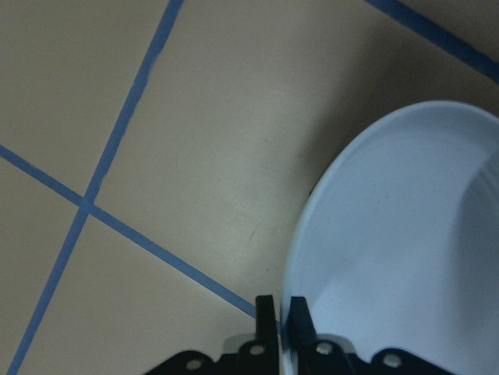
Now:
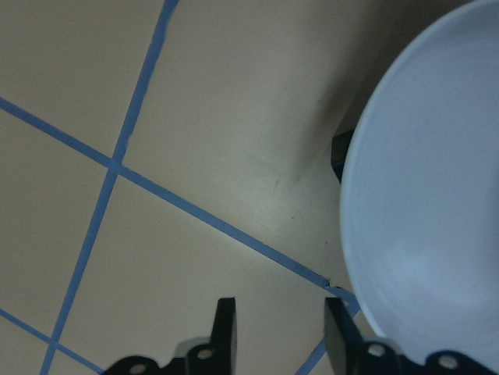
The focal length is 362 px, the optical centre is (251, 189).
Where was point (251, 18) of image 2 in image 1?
[235, 69]
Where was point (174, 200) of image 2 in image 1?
[145, 244]
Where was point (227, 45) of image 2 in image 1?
[209, 94]
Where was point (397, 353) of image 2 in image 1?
on the gripper
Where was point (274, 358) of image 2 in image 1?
out of view
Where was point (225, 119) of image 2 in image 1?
[204, 165]
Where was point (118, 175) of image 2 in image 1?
[89, 215]
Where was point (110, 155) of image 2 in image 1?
[82, 194]
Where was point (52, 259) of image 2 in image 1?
[12, 298]
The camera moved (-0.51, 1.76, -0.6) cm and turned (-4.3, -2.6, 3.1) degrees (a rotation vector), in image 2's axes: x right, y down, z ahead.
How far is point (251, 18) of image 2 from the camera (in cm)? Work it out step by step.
Same point in image 1: (235, 69)
Lens distortion: small
Without the rotation = (235, 69) rotated by (4.3, 2.6, -3.1) degrees = (244, 39)
Parallax in y = 39 − 18 = 21 px
Pixels from centre = 39 − 189 = -150 px
Depth = (focal length × move down − pixels from centre × move ahead) / parallax = (362 × 1.76 − (-150) × (-0.6)) / 21 = (637.12 − 90) / 21 = 547.12 / 21 = 26.1 cm
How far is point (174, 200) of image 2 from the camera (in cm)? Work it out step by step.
Same point in image 1: (145, 244)
Lens distortion: small
Without the rotation = (145, 244) rotated by (4.3, 2.6, -3.1) degrees = (166, 221)
Parallax in y = 221 − 200 = 21 px
Pixels from centre = 221 − 189 = 32 px
Depth = (focal length × move down − pixels from centre × move ahead) / parallax = (362 × 1.76 − 32 × (-0.6)) / 21 = (637.12 − (-19.2)) / 21 = 656.32 / 21 = 31.3 cm
